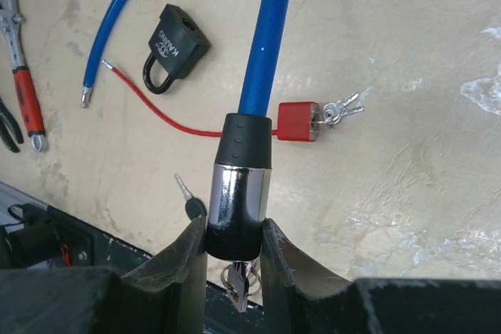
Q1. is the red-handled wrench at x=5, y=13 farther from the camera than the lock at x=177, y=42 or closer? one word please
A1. Farther

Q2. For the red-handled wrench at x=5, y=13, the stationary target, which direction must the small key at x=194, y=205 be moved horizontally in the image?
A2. Left

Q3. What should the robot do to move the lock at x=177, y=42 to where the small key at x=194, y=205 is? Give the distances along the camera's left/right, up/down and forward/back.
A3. Right: 0.8 centimetres, down: 16.3 centimetres and forward: 6.2 centimetres

